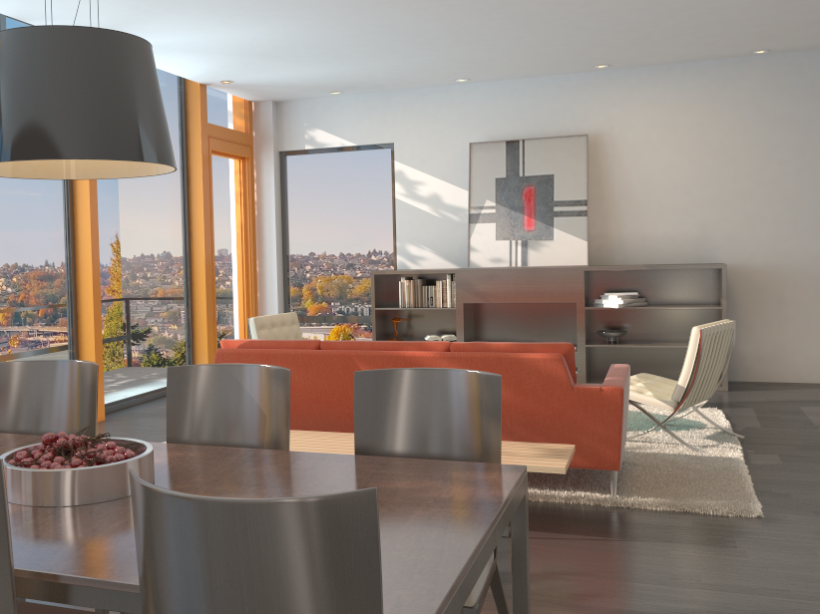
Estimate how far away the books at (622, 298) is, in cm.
857.5
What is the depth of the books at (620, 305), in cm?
857.7
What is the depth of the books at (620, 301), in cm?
857.6
